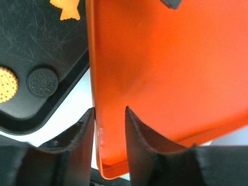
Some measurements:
How much farther away does the point at (41, 48) sit than the point at (108, 65)?
3.1 in

How much farther away does the tray @ (23, 43) sit than the point at (59, 146)?
6.1 in

How much farther away does the dark cookie @ (42, 82) sit than the point at (201, 53)?
1.2 in

Tell me: the point at (79, 83) or the point at (4, 99), which is nearer the camera?
The point at (4, 99)

From this vantage point, how far off is the point at (48, 34)?
9.3 in

I want to know how far the dark cookie @ (42, 82) is from the tray @ (23, 43).
2.3 in

Any idea how far the point at (48, 34) is from the point at (59, 146)?
8.5 in

Straight-line distance, the point at (201, 53) to the point at (79, 83)?
7.3 in

